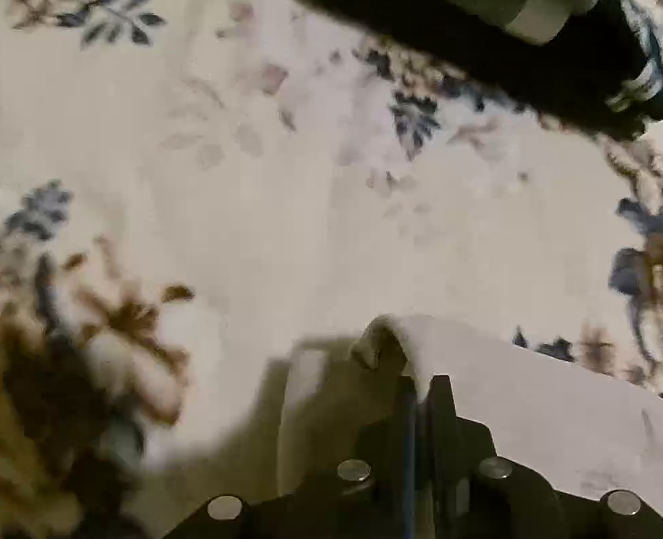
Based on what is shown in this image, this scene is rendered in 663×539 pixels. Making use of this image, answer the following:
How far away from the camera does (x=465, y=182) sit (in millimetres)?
237

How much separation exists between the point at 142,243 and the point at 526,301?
0.683 ft

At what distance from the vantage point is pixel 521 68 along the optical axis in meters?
0.260

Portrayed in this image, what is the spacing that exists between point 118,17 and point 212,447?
0.843 feet

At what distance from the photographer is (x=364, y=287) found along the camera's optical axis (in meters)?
0.200

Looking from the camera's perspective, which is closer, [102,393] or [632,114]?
[102,393]

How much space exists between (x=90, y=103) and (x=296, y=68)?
124 mm

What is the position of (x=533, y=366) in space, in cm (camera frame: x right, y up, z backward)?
(9.7, -4.8, -18.1)

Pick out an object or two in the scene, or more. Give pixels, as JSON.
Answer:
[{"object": "cloth", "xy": [549, 415]}]

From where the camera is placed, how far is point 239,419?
16.5cm

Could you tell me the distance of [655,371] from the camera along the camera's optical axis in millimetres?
231

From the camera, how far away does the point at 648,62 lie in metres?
0.215

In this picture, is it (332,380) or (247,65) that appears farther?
(247,65)

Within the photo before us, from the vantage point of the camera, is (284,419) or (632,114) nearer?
(284,419)

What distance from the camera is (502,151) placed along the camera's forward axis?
0.255m

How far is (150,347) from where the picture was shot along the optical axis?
164mm

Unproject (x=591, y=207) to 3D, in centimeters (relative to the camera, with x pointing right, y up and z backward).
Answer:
(19.3, 4.8, -26.4)

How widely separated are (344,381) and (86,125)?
0.186 metres
